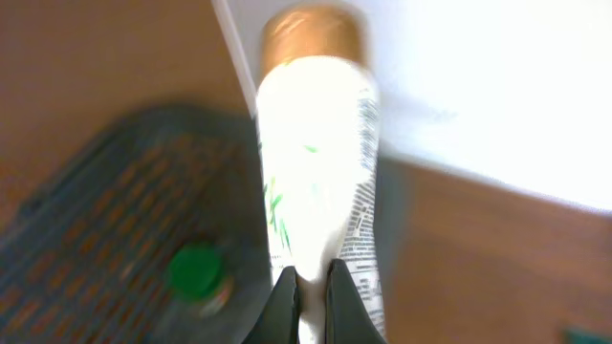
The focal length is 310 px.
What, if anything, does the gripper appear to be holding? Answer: The gripper appears to be holding a white, bottle-like object with a tan top.
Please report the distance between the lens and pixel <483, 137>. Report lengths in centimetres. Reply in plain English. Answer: It's 52.8 centimetres away.
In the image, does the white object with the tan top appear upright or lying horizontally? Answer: Upright
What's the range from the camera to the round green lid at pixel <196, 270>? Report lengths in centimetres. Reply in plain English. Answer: Around 38.6 centimetres.
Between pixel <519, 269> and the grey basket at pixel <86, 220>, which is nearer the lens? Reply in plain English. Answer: the grey basket at pixel <86, 220>
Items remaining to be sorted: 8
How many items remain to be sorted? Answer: 8 items
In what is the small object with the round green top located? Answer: It is located in a dark grey basket with a grid of holes.
